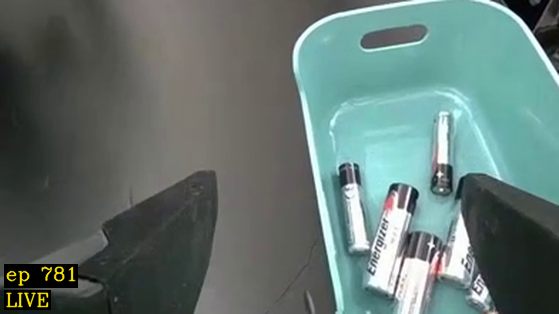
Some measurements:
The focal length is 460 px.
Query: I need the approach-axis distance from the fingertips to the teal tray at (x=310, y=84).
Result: 12.2 cm
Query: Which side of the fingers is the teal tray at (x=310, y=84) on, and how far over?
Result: 0.5 cm to the left
